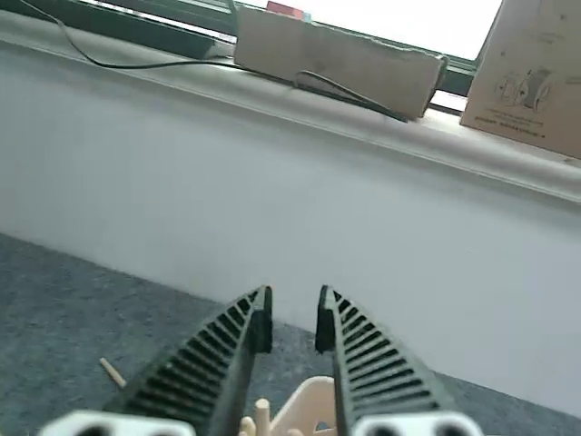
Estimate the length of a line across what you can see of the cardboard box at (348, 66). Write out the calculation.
Actual size ≈ 17.1 cm
Opposite edges: (238, 38), (434, 89)
Size in the image = √((434 − 238)² + (89 − 38)²) = 203 px
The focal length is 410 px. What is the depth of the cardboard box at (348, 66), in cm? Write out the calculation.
Distance from the camera = focal length × actual size / size in the image = 410 × 17.1 / 203 = 34.5 cm
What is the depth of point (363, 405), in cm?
8.1
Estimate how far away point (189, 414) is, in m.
0.080
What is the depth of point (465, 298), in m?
0.449
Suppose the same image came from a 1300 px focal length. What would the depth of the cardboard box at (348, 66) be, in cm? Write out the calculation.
Distance from the camera = focal length × actual size / size in the image = 1300 × 17.1 / 203 = 109.5 cm
